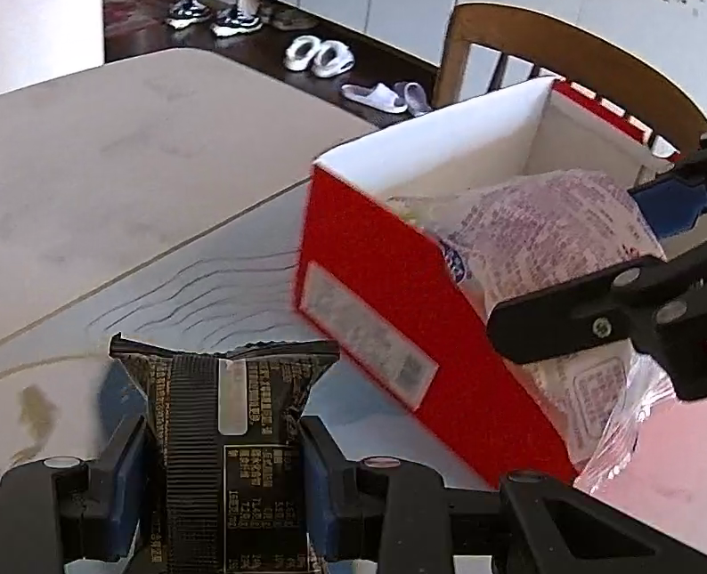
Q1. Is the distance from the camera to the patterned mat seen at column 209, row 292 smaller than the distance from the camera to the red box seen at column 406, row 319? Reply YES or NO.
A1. NO.

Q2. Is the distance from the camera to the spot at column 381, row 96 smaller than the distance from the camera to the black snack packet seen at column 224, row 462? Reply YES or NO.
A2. NO.

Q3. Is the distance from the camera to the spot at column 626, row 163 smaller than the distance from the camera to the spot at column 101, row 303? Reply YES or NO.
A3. NO.

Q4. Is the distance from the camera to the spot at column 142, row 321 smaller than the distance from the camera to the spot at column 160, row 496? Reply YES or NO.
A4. NO.

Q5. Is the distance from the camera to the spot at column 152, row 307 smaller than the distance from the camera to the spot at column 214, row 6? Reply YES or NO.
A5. YES.

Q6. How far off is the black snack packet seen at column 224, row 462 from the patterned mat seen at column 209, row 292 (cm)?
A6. 30.9 centimetres.

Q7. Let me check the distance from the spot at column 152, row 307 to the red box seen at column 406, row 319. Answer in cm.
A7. 16.1 centimetres.

